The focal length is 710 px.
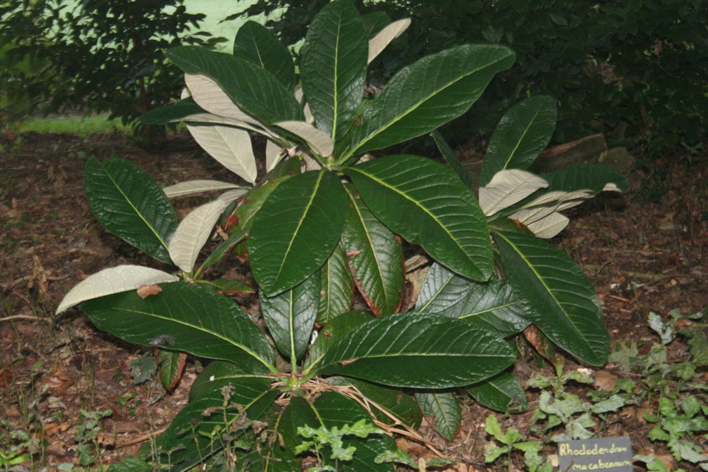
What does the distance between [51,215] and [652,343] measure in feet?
11.3

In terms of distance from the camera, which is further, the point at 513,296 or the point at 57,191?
the point at 57,191

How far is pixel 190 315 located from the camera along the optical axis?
2.11m

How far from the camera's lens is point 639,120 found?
456cm

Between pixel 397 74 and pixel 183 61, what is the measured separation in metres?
0.61

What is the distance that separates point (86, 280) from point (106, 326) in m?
0.16

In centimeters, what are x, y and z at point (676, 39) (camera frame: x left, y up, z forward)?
(-172, 104, 376)

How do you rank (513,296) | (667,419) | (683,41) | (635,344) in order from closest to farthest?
(667,419), (513,296), (635,344), (683,41)

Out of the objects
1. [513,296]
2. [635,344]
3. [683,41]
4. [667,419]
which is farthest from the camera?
[683,41]

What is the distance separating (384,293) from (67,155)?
395 cm

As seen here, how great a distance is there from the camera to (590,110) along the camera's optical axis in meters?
4.16

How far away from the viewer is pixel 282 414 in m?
2.04

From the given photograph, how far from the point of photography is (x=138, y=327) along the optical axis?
2.09m

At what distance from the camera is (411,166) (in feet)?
6.73

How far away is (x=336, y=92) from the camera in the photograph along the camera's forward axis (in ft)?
6.98

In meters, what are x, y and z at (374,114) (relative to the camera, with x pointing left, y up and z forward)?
(-0.06, 0.36, 2.10)

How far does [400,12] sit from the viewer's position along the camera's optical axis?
413 centimetres

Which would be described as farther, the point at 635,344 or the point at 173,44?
the point at 173,44

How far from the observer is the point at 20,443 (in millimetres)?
2395

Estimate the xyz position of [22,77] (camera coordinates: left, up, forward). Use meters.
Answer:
(2.27, 1.09, 4.86)

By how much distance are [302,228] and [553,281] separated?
83 cm

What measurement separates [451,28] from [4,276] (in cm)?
267

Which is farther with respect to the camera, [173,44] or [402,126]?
[173,44]
